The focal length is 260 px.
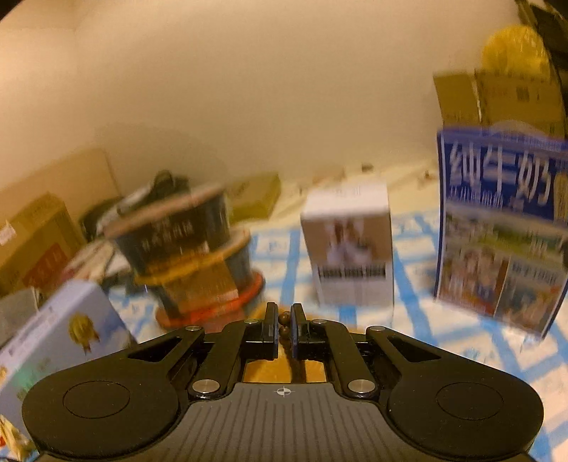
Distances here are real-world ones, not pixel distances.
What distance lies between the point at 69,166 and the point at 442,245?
146.3cm

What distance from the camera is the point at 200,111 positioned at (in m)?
1.06

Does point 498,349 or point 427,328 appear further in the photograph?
point 427,328

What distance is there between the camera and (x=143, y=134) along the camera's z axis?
1122 millimetres

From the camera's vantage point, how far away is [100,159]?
114.3 cm

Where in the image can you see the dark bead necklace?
(284,325)

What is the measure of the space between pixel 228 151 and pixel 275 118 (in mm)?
263

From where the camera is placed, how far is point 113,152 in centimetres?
117.9

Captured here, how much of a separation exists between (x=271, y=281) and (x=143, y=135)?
107.1 cm

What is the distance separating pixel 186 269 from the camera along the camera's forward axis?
366 millimetres

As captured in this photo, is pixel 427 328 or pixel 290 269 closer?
pixel 427 328

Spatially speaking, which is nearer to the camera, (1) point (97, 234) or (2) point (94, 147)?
(1) point (97, 234)

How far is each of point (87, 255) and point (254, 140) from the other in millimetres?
830

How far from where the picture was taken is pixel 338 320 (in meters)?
0.43

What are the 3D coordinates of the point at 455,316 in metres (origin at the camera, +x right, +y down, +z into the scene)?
(0.278, 0.114, 0.353)

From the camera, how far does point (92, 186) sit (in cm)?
109.8

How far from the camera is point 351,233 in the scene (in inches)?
14.77

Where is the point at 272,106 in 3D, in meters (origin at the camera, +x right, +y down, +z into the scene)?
(-0.044, -0.597, 1.033)
